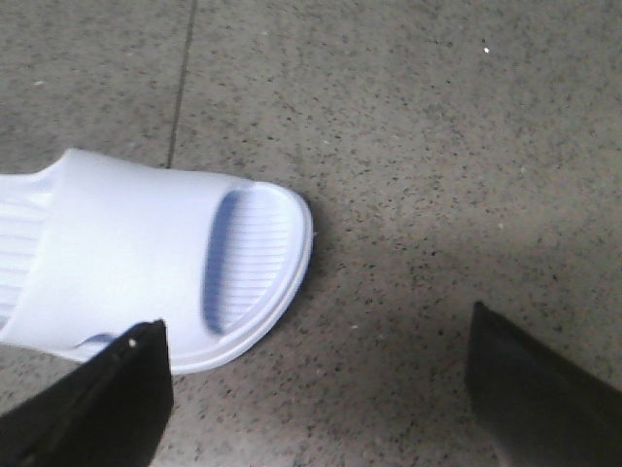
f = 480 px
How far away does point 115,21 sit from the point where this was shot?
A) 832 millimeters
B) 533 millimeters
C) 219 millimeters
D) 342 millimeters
D) 342 millimeters
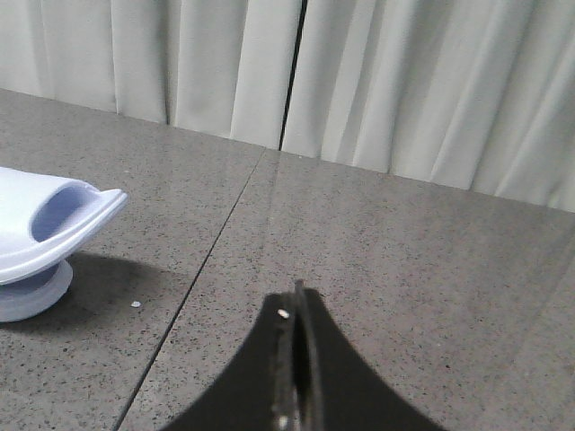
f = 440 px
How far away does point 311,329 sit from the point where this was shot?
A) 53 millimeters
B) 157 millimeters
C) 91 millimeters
C) 91 millimeters
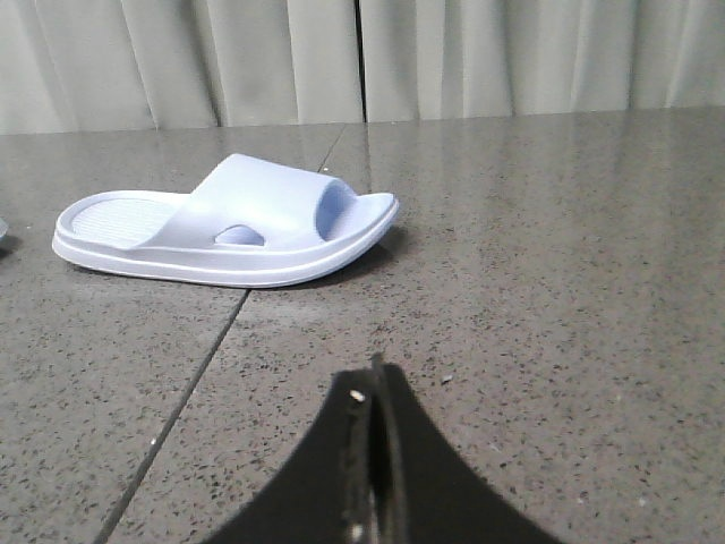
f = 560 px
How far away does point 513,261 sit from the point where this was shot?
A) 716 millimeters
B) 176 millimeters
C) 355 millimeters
C) 355 millimeters
